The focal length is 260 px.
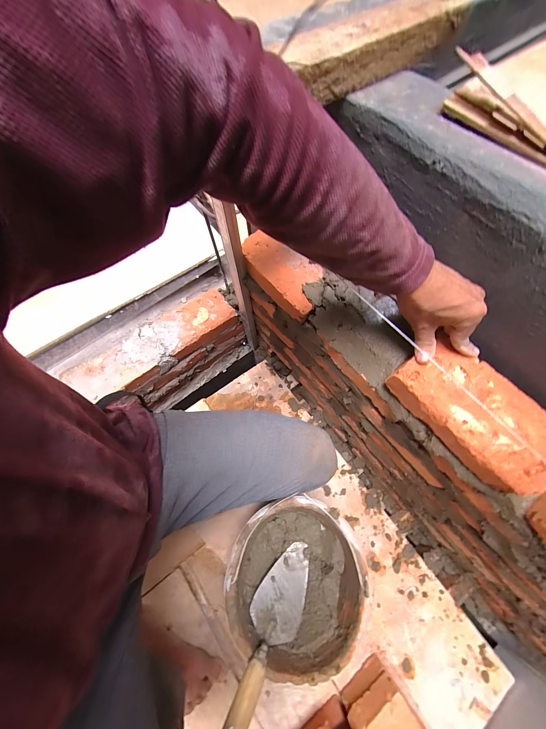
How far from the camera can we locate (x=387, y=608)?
569mm

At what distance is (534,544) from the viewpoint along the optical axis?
1.038ft

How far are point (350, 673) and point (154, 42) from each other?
907 millimetres

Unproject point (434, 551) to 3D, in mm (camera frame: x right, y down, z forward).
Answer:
(390, 452, 621)

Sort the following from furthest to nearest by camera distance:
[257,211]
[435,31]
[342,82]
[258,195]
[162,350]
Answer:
[162,350] > [435,31] > [342,82] > [257,211] > [258,195]

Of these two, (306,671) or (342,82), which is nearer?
(342,82)

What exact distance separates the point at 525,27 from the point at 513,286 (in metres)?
0.71

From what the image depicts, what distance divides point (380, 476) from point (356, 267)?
586mm

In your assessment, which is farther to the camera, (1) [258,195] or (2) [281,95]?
(1) [258,195]

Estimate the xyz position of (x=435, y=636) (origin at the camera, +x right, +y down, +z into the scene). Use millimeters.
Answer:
(352, 589, 557)

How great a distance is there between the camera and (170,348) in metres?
0.63

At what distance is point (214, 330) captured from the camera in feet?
2.19

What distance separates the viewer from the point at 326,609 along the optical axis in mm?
484

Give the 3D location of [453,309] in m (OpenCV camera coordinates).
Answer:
(0.195, -0.060, 0.275)

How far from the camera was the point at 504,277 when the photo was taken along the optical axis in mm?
270

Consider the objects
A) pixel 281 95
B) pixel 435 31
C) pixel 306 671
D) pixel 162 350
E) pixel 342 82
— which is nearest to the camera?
pixel 281 95

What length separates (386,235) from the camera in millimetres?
224

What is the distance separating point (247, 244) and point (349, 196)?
1.035ft

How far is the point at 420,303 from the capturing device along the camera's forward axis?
10.89 inches

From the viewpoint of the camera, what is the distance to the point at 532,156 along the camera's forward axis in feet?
0.77

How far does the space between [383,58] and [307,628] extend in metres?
0.84

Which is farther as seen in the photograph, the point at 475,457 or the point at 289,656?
the point at 289,656

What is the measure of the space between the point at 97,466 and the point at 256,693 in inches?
17.21
